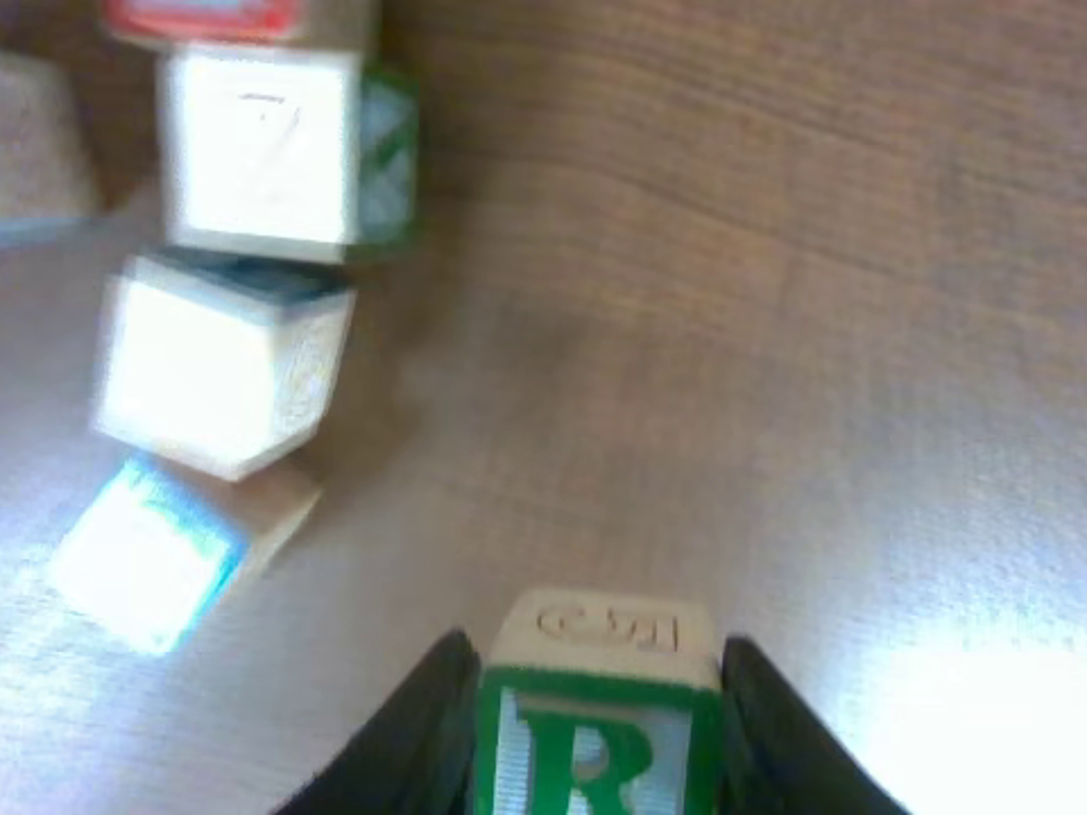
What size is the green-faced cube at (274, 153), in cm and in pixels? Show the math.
Actual size ≈ 3.9 cm
Endpoints: (166, 148), (413, 161)
Apparent size = √((413 - 166)² + (161 - 148)²) = 247 px
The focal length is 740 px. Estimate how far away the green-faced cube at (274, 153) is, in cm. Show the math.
Distance = focal length · actual size / apparent size = 740 · 3.9 / 247 = 11.7 cm
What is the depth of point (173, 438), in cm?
12.7
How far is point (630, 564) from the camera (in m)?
0.157
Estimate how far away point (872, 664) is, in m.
0.156
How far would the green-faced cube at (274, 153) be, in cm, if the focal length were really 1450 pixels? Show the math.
Distance = focal length · actual size / apparent size = 1450 · 3.9 / 247 = 22.9 cm
